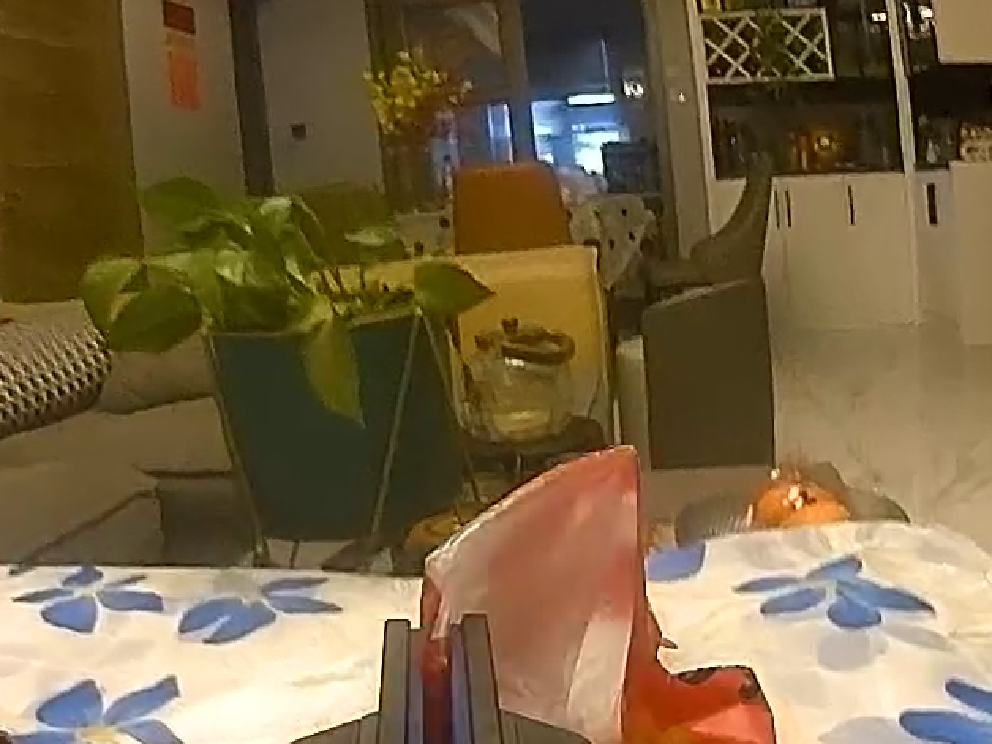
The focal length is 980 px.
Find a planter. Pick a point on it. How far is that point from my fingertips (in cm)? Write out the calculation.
Where the fingertips would meet: pixel (439, 690), depth ≈ 12.9 cm
Planter: pixel (319, 476), depth ≈ 67.4 cm
Forward = object depth - fingertip depth = 67.4 - 12.9 = 54.5 cm
Right of the fingertips ≈ -7.8 cm
Down from the fingertips ≈ 0.2 cm
Total distance = √(forward² + right² + down²) = √(54.5² + (-7.8)² + 0.2²) = 55.1 cm
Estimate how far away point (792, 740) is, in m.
0.317
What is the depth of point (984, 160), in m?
3.807
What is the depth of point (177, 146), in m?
3.931
